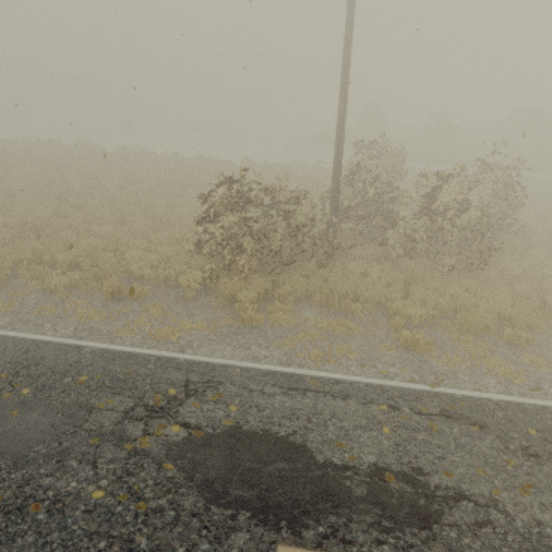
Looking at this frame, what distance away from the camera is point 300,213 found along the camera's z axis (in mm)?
12491

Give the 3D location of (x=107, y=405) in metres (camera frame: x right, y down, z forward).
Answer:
(-2.67, 2.03, 7.64)

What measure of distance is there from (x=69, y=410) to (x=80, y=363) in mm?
1335

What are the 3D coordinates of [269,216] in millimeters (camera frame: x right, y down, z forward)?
(-178, -1525, 12171)

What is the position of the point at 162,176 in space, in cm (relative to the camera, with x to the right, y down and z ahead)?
(-529, -468, 2219)

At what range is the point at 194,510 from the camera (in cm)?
593

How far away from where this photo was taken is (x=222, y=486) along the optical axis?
628cm

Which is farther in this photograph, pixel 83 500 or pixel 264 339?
pixel 264 339

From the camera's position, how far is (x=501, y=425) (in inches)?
301

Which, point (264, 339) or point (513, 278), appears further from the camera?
point (513, 278)

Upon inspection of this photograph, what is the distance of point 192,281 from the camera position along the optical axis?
37.4 feet

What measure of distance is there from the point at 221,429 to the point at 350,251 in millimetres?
8251

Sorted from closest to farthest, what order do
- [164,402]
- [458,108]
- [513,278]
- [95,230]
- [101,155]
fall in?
[164,402] → [513,278] → [95,230] → [101,155] → [458,108]

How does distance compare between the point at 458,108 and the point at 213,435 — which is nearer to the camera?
the point at 213,435

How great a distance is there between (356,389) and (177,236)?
27.1ft

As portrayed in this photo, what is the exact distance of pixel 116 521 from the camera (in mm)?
5752

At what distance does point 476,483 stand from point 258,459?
115 inches

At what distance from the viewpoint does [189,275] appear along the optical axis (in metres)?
11.5

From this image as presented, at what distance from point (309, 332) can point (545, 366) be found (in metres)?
4.69

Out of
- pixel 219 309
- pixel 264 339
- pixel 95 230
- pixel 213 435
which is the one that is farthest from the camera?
pixel 95 230

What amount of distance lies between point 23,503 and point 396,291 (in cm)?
898

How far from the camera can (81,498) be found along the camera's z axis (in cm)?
602
